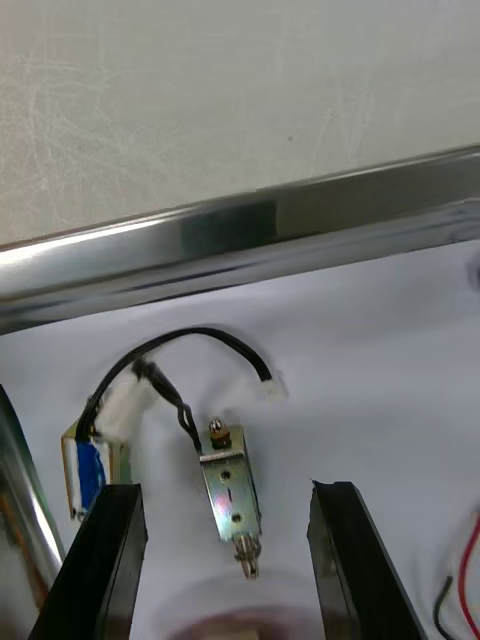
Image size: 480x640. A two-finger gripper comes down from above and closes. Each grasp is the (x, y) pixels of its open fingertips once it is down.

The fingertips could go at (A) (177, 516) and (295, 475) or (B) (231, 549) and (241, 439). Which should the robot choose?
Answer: A

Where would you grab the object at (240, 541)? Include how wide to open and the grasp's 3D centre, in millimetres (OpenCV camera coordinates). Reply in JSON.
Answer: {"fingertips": [[184, 517], [292, 492]], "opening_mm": 37, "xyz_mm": [3, 65, 130]}

